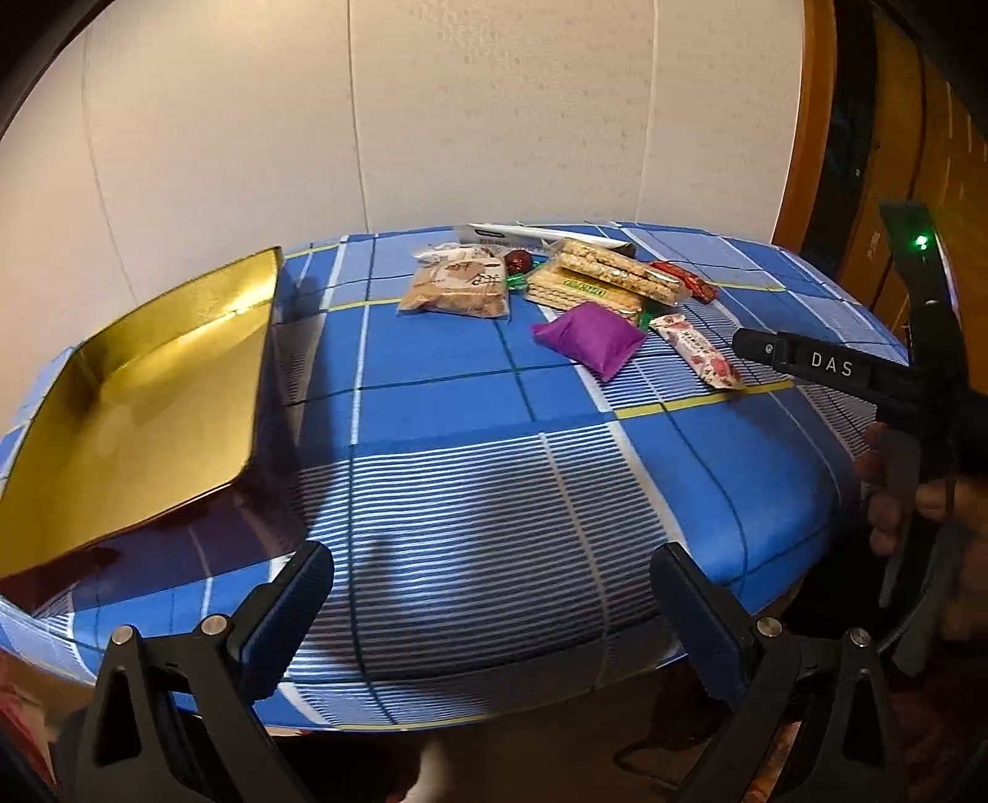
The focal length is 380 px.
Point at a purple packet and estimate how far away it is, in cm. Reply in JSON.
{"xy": [587, 337], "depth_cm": 21.1}
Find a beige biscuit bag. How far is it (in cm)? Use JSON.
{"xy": [457, 280], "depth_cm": 26.6}
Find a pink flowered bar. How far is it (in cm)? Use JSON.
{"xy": [697, 349], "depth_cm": 22.2}
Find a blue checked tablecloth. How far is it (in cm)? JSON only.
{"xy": [469, 494], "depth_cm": 16.7}
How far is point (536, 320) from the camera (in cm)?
26.4
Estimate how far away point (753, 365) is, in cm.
23.4
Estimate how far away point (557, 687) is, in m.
0.132
